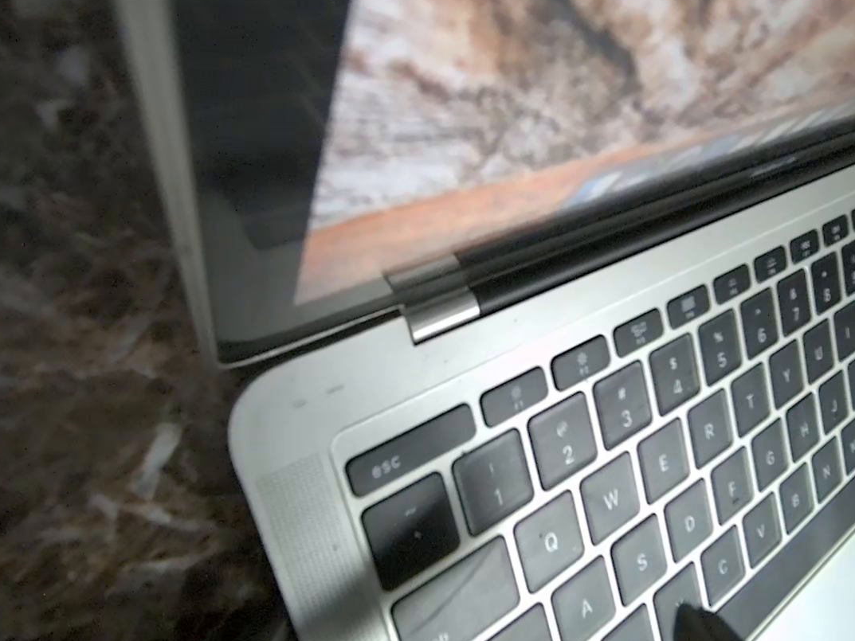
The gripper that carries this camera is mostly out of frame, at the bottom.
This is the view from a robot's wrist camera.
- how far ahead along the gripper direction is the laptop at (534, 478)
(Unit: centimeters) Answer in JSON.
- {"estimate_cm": 3}
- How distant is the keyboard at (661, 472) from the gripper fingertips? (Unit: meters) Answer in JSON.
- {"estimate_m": 0.06}
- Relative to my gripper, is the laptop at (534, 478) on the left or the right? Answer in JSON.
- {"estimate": "right"}
